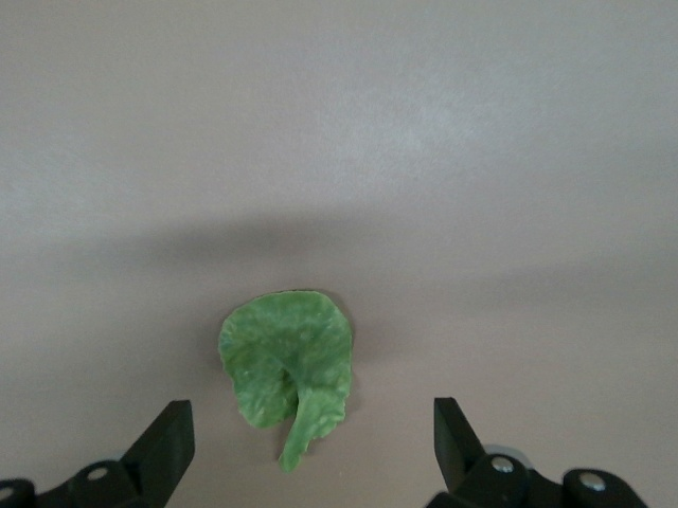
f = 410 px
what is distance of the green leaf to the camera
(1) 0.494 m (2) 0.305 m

2

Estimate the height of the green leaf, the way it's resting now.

0.019 m

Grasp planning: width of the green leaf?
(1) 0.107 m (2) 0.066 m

1

